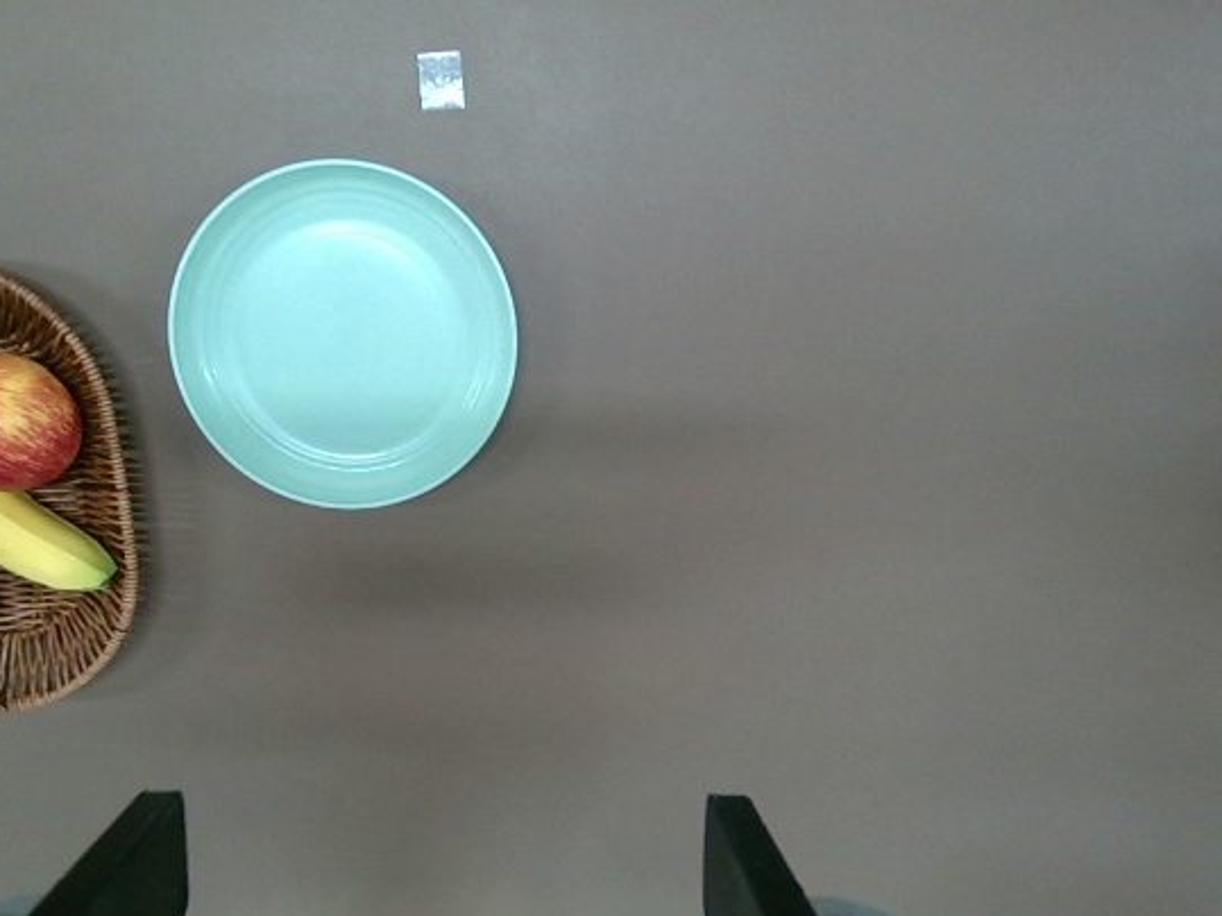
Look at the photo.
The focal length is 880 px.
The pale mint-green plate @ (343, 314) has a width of 198 millimeters.
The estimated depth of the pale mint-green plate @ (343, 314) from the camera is 517 millimeters.
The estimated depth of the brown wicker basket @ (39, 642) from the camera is 561 millimeters.
